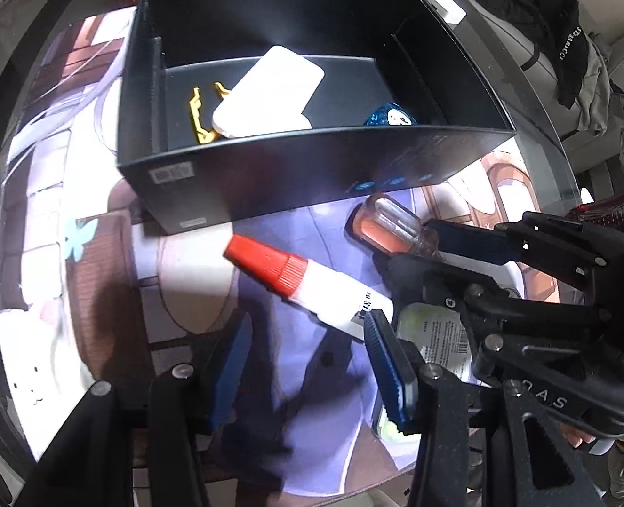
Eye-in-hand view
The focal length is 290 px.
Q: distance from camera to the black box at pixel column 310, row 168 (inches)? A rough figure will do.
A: Approximately 4 inches
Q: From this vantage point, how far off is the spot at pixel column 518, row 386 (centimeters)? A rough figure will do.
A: Approximately 6 centimeters
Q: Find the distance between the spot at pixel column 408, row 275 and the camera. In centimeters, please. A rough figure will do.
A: Approximately 13 centimeters
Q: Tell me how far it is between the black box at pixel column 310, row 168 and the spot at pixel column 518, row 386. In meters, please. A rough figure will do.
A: Approximately 0.10 meters
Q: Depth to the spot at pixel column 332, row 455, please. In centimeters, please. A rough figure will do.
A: Approximately 13 centimeters
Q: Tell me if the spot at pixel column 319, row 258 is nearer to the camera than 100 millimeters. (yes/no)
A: No
